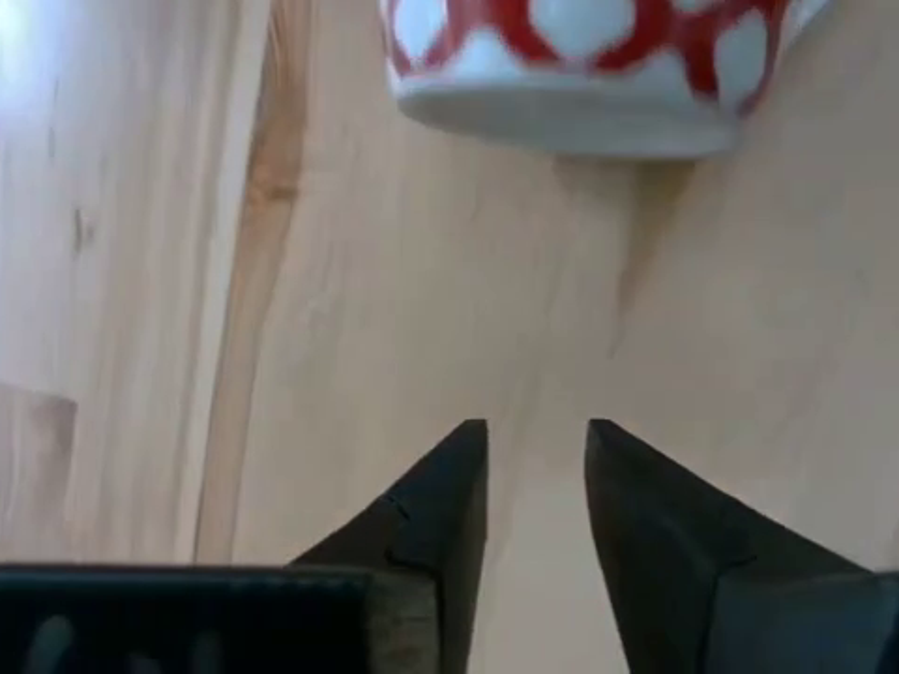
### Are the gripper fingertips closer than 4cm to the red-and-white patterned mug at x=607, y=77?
no

